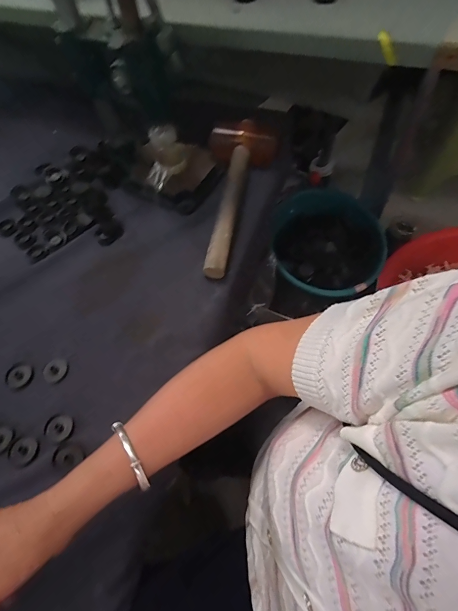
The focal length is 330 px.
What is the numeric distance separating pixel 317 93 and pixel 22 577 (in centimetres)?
80.4

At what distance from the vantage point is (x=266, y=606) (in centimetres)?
32.9

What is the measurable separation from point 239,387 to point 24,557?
19.9 centimetres

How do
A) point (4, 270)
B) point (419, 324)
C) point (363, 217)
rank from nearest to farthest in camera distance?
point (419, 324) → point (4, 270) → point (363, 217)

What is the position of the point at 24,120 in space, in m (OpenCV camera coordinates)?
(-0.432, -0.391, 0.708)

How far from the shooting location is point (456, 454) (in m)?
0.144

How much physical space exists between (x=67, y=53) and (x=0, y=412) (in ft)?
1.613

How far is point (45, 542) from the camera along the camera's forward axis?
25.0 cm

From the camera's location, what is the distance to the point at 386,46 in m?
0.406

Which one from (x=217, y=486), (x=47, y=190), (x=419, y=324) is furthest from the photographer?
(x=47, y=190)

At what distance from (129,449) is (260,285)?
1.761 ft

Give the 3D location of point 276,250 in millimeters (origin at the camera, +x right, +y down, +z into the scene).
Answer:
(107, -124, 755)

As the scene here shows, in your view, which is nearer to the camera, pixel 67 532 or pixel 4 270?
pixel 67 532

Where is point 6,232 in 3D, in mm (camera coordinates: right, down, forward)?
(-370, -121, 555)

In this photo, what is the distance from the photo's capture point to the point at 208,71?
0.650 metres

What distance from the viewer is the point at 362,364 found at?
0.203 m

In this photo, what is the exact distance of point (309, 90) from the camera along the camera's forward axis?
0.655 m

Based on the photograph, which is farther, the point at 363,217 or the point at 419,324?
the point at 363,217

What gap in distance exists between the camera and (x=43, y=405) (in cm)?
40.8

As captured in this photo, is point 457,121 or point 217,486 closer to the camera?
point 217,486

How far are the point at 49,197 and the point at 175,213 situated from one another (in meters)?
0.230

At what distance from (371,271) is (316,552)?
0.635m

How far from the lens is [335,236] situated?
783mm
